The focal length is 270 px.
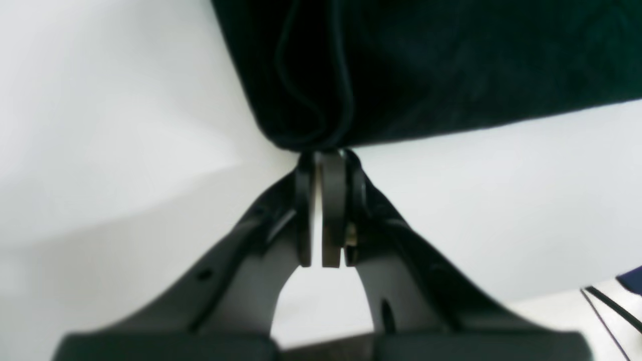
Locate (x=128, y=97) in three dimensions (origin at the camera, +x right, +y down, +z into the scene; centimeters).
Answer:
(-8.5, -3.7, 11.6)

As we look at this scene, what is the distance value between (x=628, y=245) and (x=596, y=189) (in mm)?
36

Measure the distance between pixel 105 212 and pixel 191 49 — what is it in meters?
0.090

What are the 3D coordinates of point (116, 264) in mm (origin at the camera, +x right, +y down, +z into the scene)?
(-109, 42, 140)

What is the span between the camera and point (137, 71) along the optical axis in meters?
0.113

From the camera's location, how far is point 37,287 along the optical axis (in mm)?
148

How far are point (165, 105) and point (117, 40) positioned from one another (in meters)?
0.031

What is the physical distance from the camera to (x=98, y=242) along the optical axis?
13.7cm

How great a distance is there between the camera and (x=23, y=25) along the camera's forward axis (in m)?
0.111

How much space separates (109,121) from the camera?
4.70 inches

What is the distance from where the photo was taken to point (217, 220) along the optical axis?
13.0 cm

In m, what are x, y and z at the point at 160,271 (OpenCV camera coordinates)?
(-0.085, 0.045, 0.139)

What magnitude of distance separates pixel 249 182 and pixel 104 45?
81mm

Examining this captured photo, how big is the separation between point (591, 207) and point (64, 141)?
0.241 metres

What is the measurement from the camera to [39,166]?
128mm

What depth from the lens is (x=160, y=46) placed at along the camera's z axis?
0.110 m

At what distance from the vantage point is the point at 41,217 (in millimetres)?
135

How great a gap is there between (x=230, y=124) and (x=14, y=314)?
17.9 centimetres
